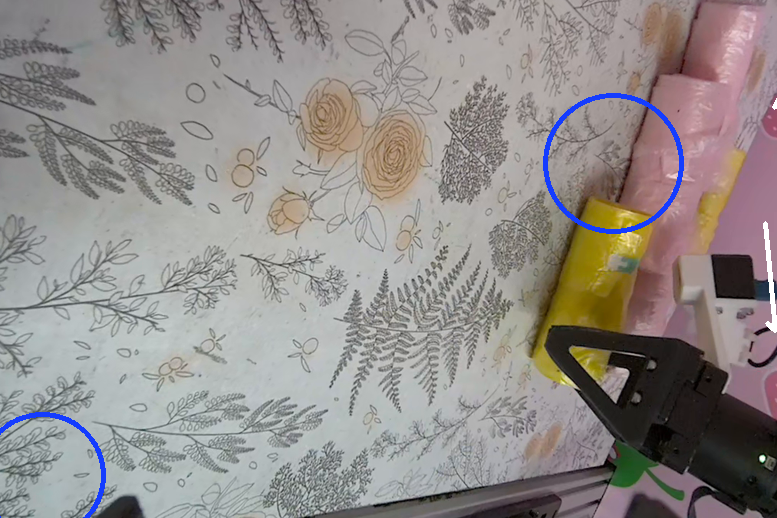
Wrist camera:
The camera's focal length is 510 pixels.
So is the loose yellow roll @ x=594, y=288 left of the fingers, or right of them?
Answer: Right.
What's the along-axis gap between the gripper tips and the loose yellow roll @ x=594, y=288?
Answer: 252mm.
